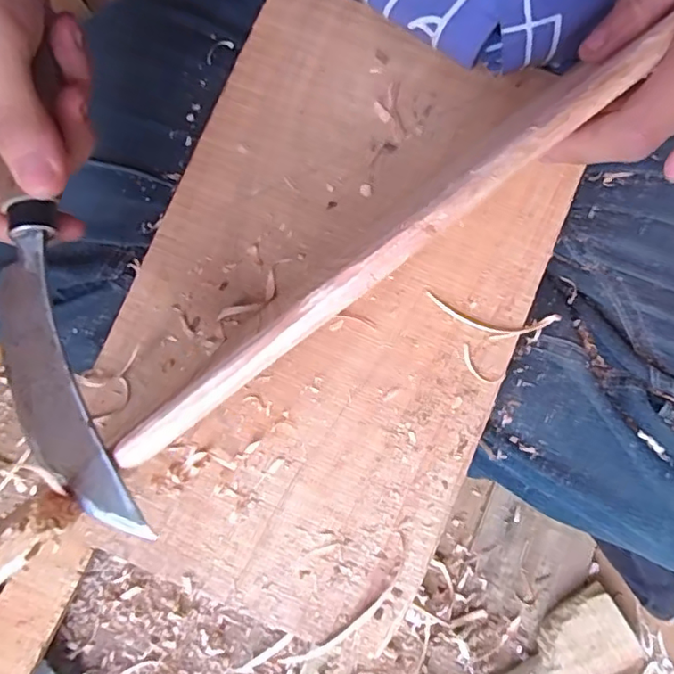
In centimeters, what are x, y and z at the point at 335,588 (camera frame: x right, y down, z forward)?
(0.0, 12.4, 29.7)

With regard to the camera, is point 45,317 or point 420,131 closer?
point 45,317

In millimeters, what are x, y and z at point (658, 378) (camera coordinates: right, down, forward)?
(151, 18, 268)

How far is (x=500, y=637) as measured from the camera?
45.2 cm

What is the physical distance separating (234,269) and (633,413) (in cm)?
21.2

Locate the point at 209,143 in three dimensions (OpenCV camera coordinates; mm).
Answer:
(-71, -111, 322)

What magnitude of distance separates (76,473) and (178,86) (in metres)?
0.242

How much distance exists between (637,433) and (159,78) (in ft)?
1.057

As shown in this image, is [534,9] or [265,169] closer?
[534,9]

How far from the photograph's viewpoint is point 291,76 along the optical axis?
32.0 centimetres

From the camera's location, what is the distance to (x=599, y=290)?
0.301 m

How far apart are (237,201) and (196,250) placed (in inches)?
1.38

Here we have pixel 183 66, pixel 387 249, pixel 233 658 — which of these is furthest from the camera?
pixel 233 658

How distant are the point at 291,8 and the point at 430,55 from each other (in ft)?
0.278

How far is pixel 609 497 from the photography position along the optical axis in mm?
289

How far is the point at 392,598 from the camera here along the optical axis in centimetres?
29.4

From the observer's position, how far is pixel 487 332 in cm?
30.4

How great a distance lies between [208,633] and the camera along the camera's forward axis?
46.4 centimetres

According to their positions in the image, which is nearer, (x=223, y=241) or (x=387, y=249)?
(x=387, y=249)

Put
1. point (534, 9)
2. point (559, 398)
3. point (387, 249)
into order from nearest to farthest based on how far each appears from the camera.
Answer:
point (387, 249) < point (534, 9) < point (559, 398)

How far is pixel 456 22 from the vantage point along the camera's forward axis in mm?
277

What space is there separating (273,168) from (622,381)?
0.211 metres

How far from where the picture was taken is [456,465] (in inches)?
11.79
